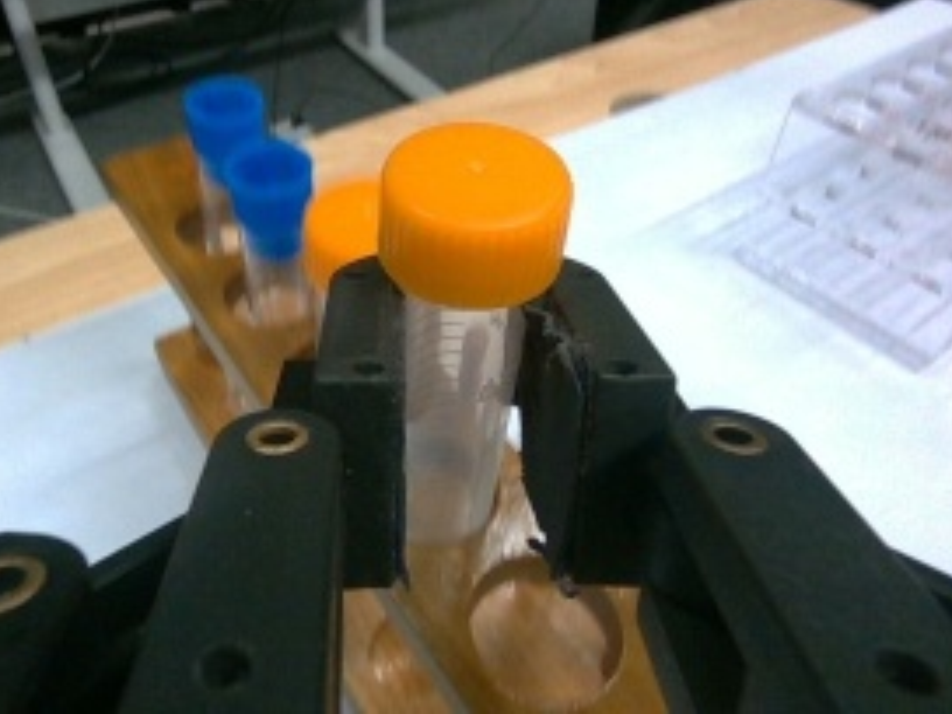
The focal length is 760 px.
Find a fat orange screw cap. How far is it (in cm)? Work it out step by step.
Pixel: (477, 211)
Edge pixels: (379, 217), (568, 217)
Size in pixels = 568 − 379 = 189 px
Actual size ≈ 1.8 cm
Depth = focal length × actual size ÷ size in pixels = 760 × 1.8 ÷ 189 = 7.2 cm
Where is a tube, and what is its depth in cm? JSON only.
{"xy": [456, 400], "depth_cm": 8.7}
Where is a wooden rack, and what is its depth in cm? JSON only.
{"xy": [530, 645], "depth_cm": 11.3}
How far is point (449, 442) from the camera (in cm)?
9.3
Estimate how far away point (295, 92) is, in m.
1.721
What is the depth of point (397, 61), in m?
1.765
